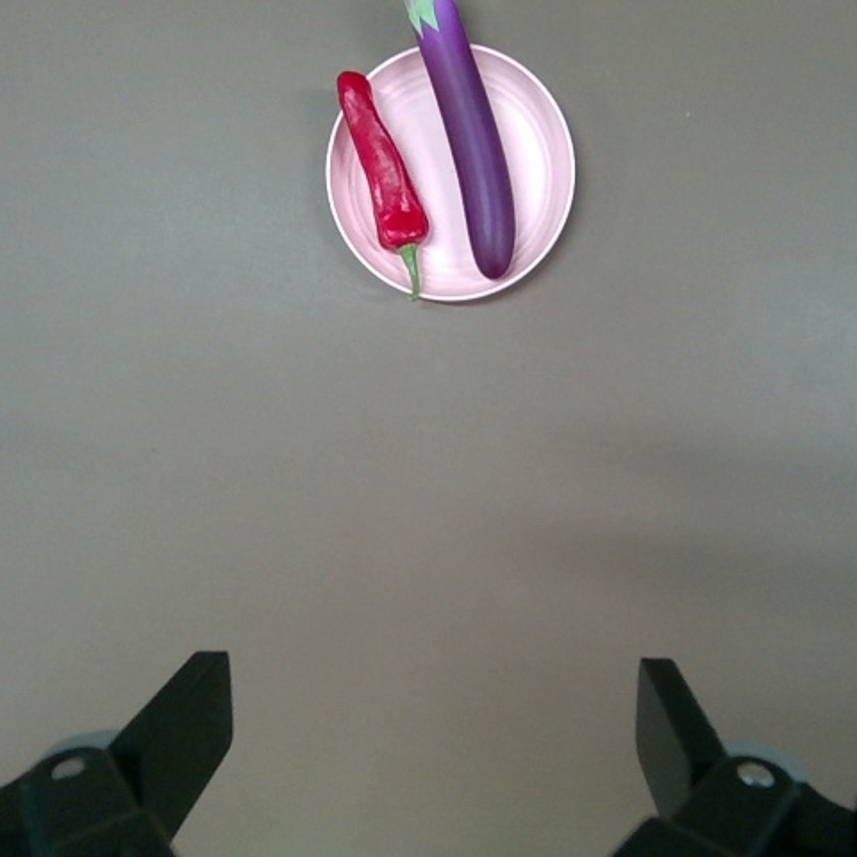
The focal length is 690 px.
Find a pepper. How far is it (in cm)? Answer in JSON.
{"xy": [399, 215], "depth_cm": 54.2}
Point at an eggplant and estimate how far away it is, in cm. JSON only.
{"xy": [450, 66], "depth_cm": 50.8}
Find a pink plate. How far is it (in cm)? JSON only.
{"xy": [531, 120], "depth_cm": 55.5}
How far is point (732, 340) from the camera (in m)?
0.59
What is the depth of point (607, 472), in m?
0.60
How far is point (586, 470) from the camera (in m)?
0.61
